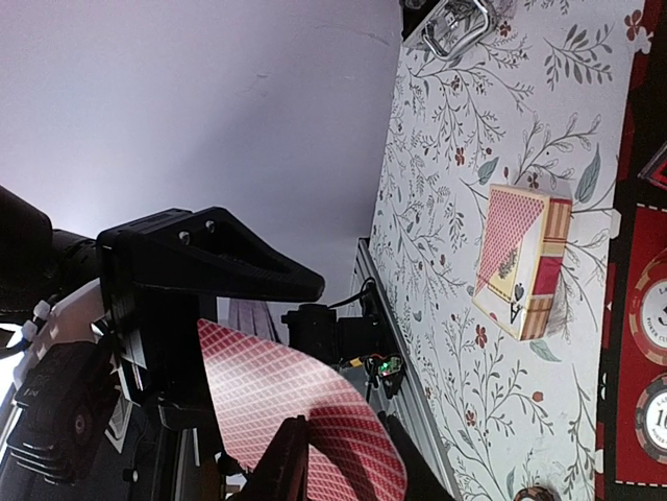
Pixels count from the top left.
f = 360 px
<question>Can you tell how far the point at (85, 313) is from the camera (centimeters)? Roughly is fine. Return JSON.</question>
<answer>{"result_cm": 13}</answer>
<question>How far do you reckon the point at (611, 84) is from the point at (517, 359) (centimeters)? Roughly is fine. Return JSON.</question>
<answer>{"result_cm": 19}</answer>
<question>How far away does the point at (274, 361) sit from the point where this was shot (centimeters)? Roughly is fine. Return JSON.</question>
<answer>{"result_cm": 10}</answer>
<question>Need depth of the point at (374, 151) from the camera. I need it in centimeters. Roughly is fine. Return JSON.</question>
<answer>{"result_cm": 61}</answer>
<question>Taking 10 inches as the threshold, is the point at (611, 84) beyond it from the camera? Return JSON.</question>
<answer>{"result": false}</answer>
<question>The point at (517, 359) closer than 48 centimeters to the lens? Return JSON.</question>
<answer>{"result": true}</answer>
